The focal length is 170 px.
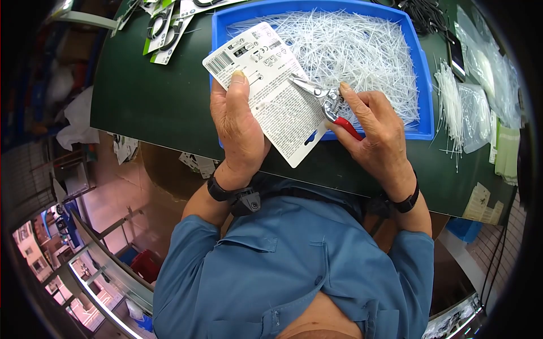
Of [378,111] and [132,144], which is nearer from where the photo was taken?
[378,111]

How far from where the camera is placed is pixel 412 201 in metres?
0.21

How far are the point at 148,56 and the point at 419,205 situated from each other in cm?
70.4

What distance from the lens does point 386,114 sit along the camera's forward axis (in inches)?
6.64

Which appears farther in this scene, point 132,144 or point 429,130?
point 132,144

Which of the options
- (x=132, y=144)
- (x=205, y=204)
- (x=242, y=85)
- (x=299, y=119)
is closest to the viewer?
(x=242, y=85)

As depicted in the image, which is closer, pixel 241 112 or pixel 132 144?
pixel 241 112

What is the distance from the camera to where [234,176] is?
0.22m

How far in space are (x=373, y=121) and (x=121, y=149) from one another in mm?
1314

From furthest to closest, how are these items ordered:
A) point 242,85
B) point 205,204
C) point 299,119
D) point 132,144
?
point 132,144 > point 205,204 > point 299,119 > point 242,85

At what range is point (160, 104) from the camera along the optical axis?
0.35 m

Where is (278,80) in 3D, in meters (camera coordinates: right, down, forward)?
(0.016, -0.106, 0.192)

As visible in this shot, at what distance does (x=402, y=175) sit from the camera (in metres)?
0.20

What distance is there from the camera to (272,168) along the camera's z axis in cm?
33.3

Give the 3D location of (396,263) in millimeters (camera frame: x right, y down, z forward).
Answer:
(232, 171, 205)

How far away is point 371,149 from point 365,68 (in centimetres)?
16.1

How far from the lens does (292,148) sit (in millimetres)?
226

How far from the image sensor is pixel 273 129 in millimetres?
206

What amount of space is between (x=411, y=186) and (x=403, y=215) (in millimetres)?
76

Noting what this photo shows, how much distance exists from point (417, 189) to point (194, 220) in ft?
1.33

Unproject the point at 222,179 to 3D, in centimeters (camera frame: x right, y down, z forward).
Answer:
(-6.1, 1.7, 23.8)

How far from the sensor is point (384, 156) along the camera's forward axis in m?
0.18

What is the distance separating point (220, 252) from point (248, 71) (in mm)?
232
